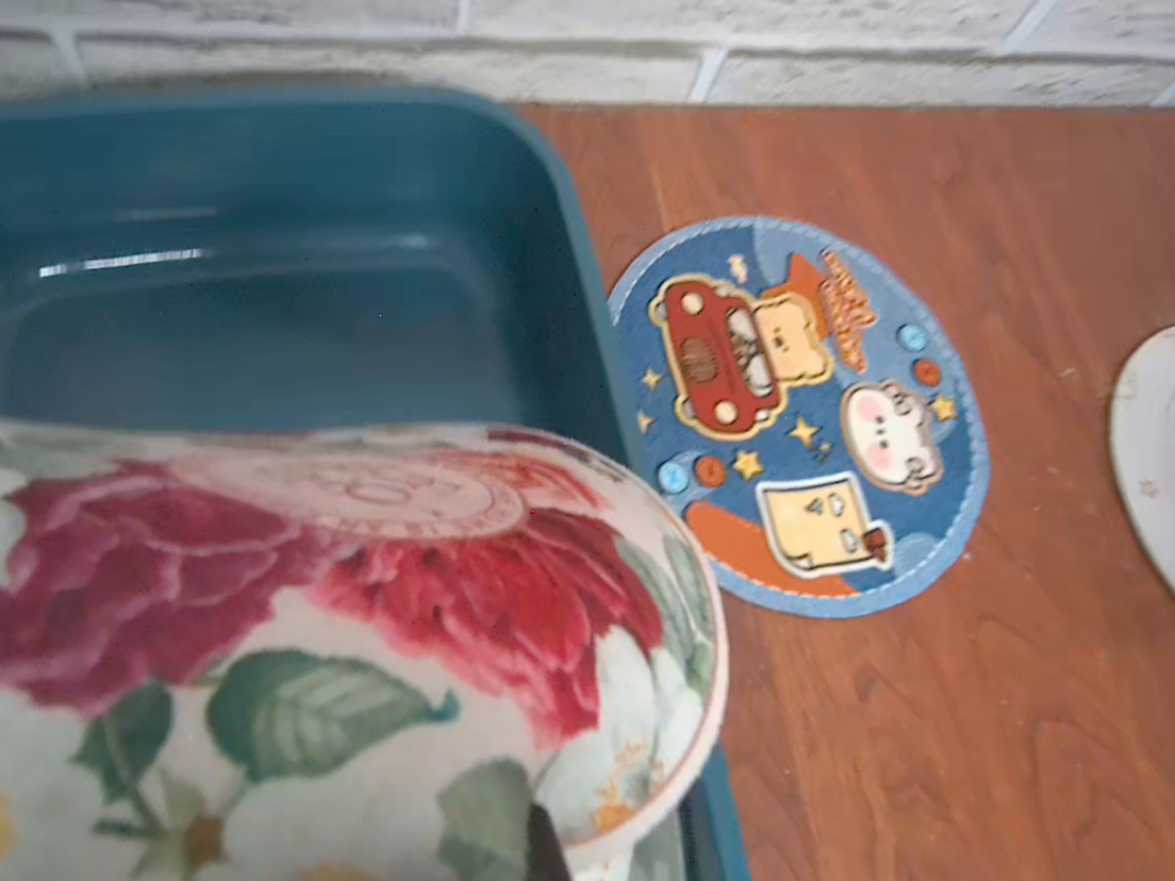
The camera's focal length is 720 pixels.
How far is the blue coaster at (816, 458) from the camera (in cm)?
32.5
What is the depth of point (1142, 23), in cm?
39.6
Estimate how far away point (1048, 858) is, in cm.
27.4
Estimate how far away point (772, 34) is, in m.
0.370
